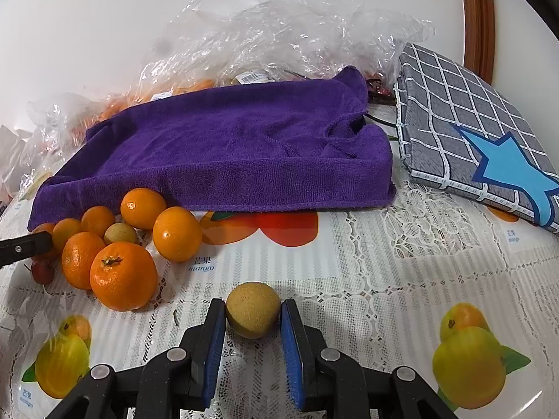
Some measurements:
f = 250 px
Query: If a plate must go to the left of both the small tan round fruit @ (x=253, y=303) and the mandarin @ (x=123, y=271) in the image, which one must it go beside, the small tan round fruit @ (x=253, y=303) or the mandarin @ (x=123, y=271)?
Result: the mandarin
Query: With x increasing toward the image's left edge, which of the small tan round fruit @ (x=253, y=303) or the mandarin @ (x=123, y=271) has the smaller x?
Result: the small tan round fruit
